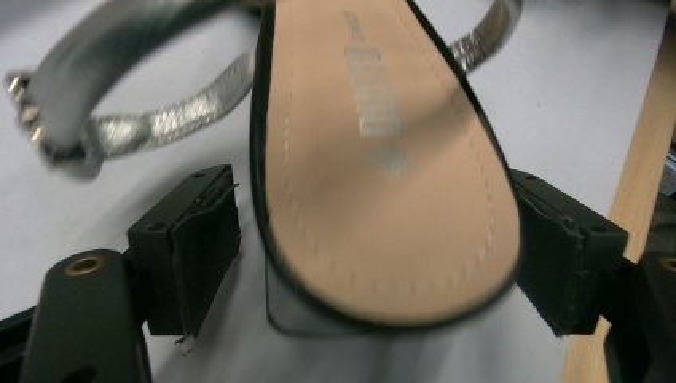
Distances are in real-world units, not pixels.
[INFO] dist point (42, 197) to point (558, 275): 5 inches
[INFO] point (150, 165) camera depth: 4 inches
[INFO] d(point (150, 165), point (630, 58)): 9 inches
[INFO] point (69, 244) camera range: 4 inches
